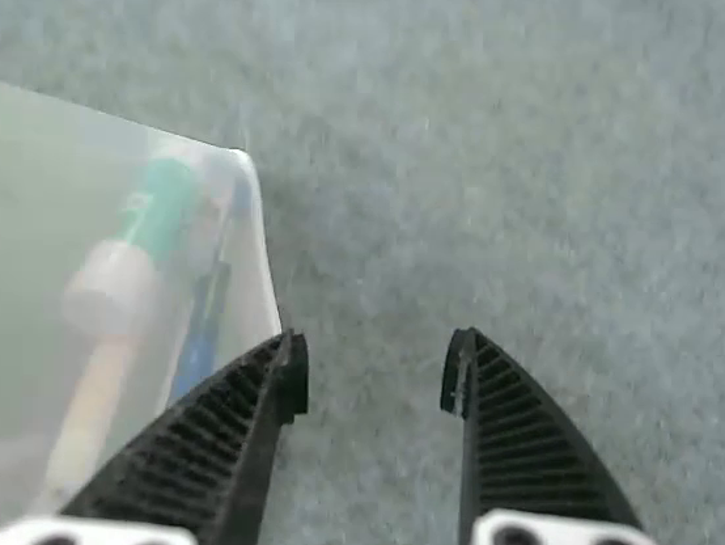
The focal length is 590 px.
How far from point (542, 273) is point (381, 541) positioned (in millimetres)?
164

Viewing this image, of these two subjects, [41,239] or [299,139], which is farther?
[299,139]

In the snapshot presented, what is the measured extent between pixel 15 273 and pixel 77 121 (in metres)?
0.086

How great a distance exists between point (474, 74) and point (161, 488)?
31.7cm

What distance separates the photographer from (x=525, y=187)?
34.2 centimetres

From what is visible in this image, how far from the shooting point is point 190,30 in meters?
0.322

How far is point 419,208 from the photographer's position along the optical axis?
1.074 feet

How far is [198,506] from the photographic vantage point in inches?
3.28

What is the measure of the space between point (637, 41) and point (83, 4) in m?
0.328

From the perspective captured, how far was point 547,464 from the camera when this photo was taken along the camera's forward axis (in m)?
0.094

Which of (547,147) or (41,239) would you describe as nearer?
(41,239)

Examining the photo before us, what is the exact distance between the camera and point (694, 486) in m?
0.327

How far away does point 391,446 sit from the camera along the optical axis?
0.300 metres

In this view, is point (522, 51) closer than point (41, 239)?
No

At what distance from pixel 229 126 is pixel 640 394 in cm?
26.6

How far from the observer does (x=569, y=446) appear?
0.318 ft

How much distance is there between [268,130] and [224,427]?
24.2cm

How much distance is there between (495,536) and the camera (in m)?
0.076

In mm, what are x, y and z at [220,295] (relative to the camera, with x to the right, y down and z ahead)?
(-71, 11, 295)

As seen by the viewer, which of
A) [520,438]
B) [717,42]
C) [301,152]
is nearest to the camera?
[520,438]

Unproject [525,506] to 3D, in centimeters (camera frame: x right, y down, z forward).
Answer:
(2.3, 3.3, 8.5)

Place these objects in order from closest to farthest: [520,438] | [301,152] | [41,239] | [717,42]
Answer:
1. [520,438]
2. [41,239]
3. [301,152]
4. [717,42]

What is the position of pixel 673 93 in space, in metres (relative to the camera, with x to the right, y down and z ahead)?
(0.193, -0.111, 0.375)
